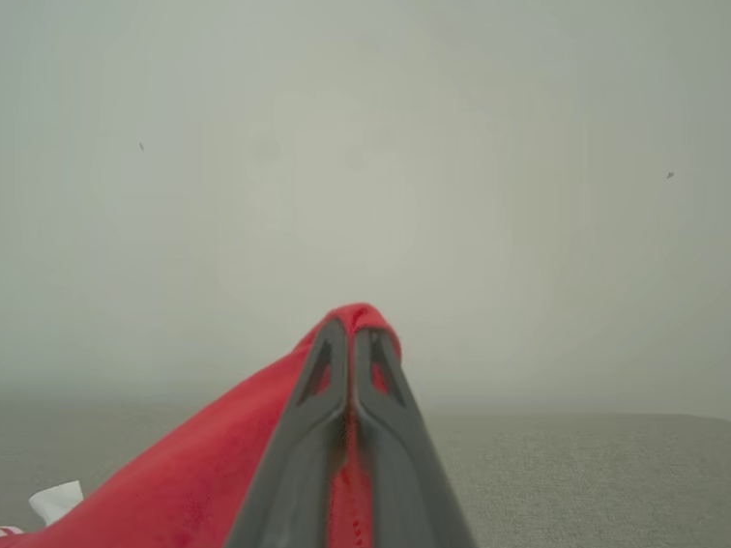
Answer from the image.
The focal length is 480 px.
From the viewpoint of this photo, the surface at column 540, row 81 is 17 inches away.
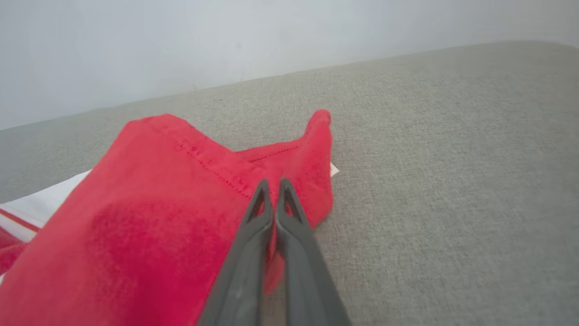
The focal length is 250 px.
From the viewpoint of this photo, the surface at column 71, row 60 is 17 inches away.
